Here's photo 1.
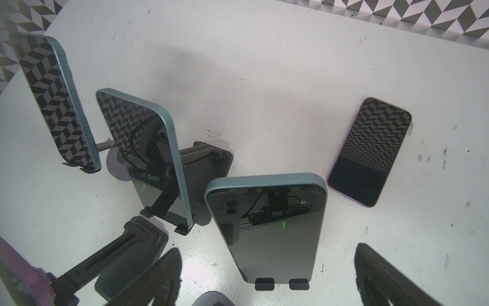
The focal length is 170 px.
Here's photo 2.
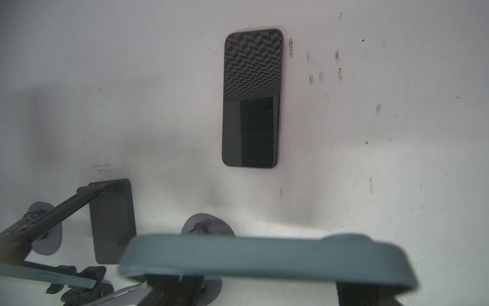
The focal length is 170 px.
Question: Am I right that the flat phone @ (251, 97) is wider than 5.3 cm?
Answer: yep

